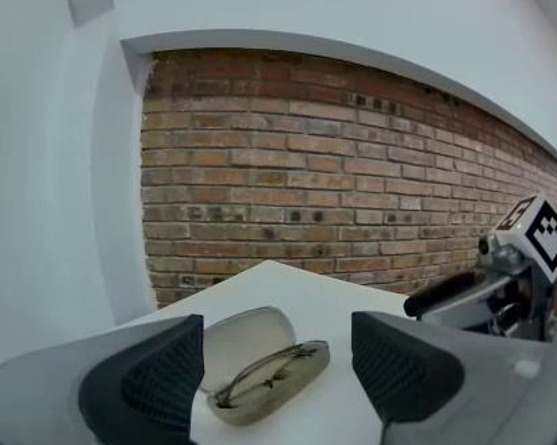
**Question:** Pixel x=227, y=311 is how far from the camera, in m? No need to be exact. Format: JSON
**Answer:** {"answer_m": 0.39}

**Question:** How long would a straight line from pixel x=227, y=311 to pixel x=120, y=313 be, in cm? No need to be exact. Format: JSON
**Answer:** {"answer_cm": 40}

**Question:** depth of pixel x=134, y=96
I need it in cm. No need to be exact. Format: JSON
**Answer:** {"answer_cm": 51}

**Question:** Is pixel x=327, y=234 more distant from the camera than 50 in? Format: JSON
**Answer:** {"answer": false}

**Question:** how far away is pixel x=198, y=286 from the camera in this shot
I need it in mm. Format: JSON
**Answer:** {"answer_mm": 670}

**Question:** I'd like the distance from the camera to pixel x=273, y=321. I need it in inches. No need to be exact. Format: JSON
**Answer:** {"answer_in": 12}

